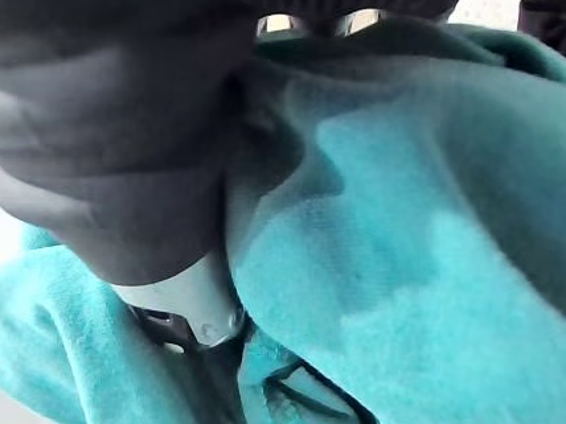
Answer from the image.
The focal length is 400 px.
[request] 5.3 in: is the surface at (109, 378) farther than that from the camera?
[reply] no
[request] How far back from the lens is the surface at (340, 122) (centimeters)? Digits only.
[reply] 7
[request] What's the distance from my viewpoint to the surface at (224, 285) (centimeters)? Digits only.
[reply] 8
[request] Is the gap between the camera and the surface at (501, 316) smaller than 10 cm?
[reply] yes
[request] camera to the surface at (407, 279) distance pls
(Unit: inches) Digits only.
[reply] 3
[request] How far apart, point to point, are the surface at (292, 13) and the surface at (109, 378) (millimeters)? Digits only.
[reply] 80
